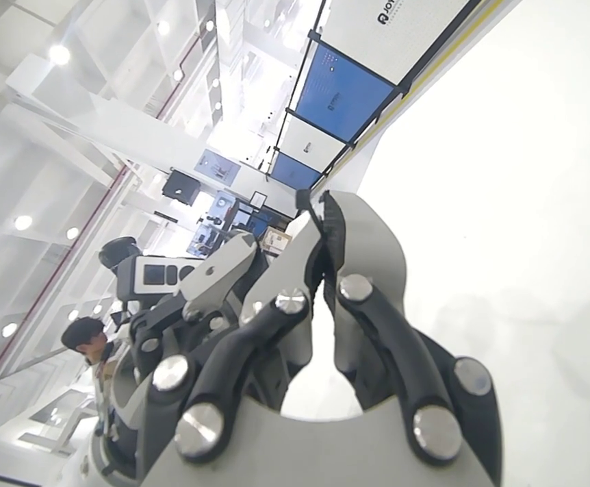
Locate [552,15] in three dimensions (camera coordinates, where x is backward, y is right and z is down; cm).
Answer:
(-22.4, 23.6, -21.0)

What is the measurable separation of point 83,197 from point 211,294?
17.517ft

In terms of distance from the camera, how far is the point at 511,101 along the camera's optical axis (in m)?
0.240

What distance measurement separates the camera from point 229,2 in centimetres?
429.3

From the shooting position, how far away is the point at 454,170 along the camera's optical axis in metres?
0.290

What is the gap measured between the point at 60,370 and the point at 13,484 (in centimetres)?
130.7

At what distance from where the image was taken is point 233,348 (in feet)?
0.262

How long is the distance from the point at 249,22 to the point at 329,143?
3408mm

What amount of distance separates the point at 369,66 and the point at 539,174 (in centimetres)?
212.7

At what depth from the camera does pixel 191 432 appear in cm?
6.4

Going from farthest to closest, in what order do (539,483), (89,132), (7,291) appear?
1. (7,291)
2. (89,132)
3. (539,483)

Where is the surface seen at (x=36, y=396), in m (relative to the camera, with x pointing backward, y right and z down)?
(-5.219, -3.502, 2.067)

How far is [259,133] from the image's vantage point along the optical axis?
5.268 meters

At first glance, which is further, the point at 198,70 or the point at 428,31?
the point at 198,70

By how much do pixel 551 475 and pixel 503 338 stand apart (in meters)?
0.064

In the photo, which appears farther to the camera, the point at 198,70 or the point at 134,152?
the point at 198,70

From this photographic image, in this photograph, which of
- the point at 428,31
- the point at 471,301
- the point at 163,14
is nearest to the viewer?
the point at 471,301

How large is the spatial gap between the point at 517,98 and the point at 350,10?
188.8 centimetres

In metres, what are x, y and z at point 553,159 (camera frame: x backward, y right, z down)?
(-0.174, 0.174, -0.056)

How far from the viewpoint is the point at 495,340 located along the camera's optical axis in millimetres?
175

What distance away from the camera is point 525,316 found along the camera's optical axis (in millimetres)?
161

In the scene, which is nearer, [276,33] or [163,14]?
[163,14]

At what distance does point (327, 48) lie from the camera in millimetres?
1974
